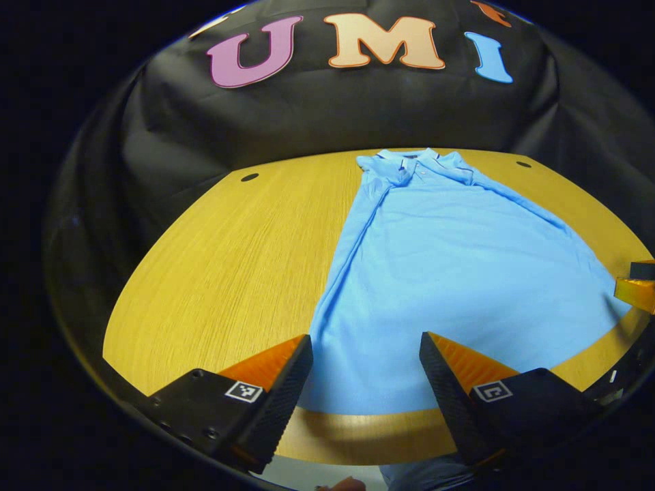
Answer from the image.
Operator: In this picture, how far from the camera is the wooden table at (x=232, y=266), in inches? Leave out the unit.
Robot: 10.5
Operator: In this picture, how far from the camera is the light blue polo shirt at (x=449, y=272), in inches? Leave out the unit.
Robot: 7.5
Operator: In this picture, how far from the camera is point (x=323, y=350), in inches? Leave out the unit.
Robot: 6.3
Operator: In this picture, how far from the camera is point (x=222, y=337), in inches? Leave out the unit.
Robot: 7.2
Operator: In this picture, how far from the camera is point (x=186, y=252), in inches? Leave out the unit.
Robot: 12.6
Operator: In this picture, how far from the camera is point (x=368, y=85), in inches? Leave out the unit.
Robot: 17.2
